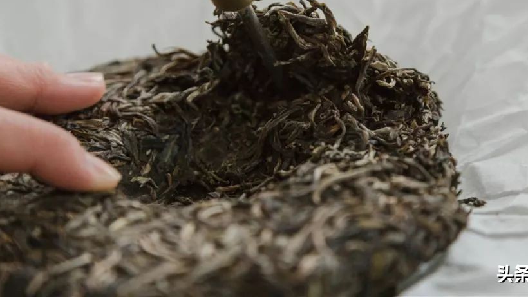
(1) gripper aperture needed for the metal blade in centimeters?
Solution: 0.6 cm
(2) Tell me the distance from the camera to the metal blade.
Options: 46.6 cm | 73.2 cm | 115.0 cm | 29.7 cm
Solution: 46.6 cm
